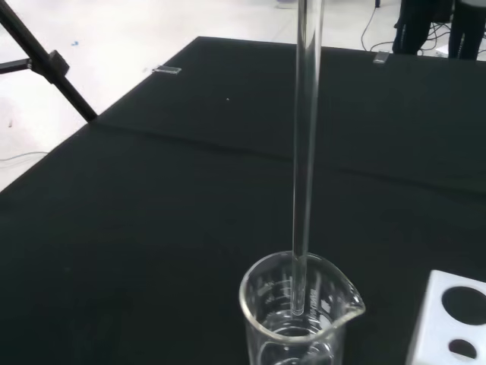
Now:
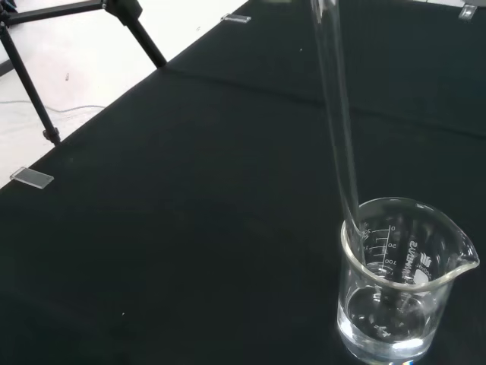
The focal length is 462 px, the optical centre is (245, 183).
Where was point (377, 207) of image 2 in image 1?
[273, 262]
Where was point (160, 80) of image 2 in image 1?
[88, 135]
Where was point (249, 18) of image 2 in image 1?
[179, 69]
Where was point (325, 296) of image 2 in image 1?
[242, 346]
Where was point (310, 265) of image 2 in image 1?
[229, 316]
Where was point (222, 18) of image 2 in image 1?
[154, 70]
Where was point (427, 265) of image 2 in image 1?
[327, 310]
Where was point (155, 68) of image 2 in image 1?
[85, 122]
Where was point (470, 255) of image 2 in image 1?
[356, 302]
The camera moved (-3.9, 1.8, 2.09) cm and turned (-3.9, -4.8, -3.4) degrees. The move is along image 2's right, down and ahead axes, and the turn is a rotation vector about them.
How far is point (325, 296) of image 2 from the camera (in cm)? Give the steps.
Same point in image 1: (242, 346)
Lens distortion: small
With the camera's turn undone = (242, 346) rotated by (3.9, 4.8, 3.4) degrees = (272, 312)
Disparity in x = 272 - 325 = -53 px
Pixels from centre = 272 - 245 = 27 px
Depth = (focal length * move right - pixels from centre * move ahead) / disparity = (462 * (-3.9) - 27 * 2.09) / (-53) = (-1801.8 - 56.43) / (-53) = -1858.23 / (-53) = 35.1 cm
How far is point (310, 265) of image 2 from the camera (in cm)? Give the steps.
Same point in image 1: (229, 316)
Lens distortion: small
With the camera's turn undone = (229, 316) rotated by (3.9, 4.8, 3.4) degrees = (261, 283)
Disparity in x = 261 - 310 = -49 px
Pixels from centre = 261 - 245 = 16 px
Depth = (focal length * move right - pixels from centre * move ahead) / disparity = (462 * (-3.9) - 16 * 2.09) / (-49) = (-1801.8 - 33.44) / (-49) = -1835.24 / (-49) = 37.5 cm
